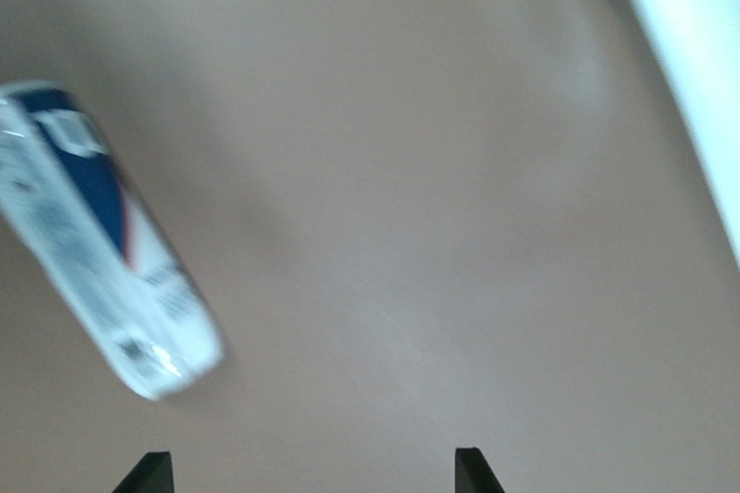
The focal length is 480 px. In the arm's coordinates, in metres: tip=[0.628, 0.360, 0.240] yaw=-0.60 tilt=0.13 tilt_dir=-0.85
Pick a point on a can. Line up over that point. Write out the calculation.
Can: pixel (89, 237)
Where the gripper would land: (292, 313)
Error right in the image ≈ -0.119 m
Error up in the image ≈ 0.070 m
Image right, in the arm's axes = (cos(yaw), sin(yaw)) = (cos(-0.60), sin(-0.60)) = (0.825, -0.565)
Image up, in the arm's axes = (-sin(yaw), cos(yaw)) = (0.565, 0.825)
Move = error right · image right + error up · image up = -0.119 · (0.825, -0.565) + 0.070 · (0.565, 0.825) = (-0.059, 0.125) m
Goal = tip + move = (0.628, 0.360) + (-0.059, 0.125) = (0.569, 0.485) m
Distance to move = √((-0.059)² + 0.125²) = 0.138 m
Lined up to begin with (within 0.02 m)? 0.138 ≥ 0.02, so no
